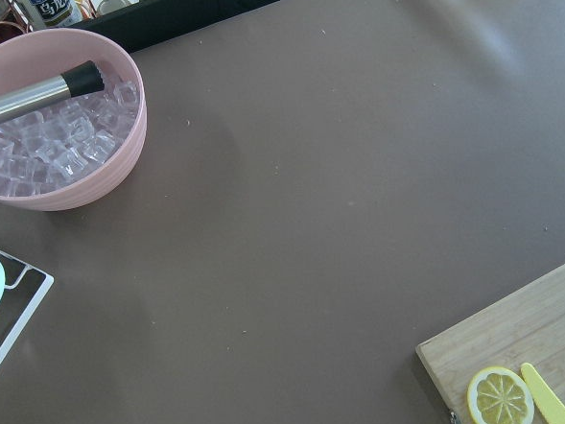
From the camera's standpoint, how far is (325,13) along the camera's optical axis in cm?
60.3

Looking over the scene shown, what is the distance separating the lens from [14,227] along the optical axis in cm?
48.2

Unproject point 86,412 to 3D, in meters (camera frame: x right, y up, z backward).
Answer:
(-0.180, -0.185, -0.407)

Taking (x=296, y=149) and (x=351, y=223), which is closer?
(x=351, y=223)

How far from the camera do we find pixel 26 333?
43.6 cm

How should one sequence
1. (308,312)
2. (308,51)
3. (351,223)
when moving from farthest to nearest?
(308,51) → (351,223) → (308,312)

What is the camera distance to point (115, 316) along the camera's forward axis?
0.44 meters

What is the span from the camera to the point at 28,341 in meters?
0.43

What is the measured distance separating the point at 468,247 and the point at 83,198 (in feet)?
1.29

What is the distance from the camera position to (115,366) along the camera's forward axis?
42.3 centimetres

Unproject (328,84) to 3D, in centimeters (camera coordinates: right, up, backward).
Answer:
(5.7, 15.8, -55.6)

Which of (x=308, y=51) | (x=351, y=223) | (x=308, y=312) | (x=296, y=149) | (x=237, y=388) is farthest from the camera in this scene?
(x=308, y=51)

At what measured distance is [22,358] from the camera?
427 millimetres

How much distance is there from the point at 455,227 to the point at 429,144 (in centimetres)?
10.5

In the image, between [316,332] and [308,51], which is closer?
[316,332]

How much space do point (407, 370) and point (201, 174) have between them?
29.7 centimetres

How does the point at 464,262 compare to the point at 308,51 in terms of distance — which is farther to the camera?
the point at 308,51

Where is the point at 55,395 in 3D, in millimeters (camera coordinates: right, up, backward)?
(-212, -172, -413)

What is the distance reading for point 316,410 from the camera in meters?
0.41

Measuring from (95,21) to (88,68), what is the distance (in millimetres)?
116

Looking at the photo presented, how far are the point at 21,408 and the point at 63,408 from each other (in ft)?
0.13

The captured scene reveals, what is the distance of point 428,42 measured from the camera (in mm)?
582

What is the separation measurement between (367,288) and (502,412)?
0.516ft
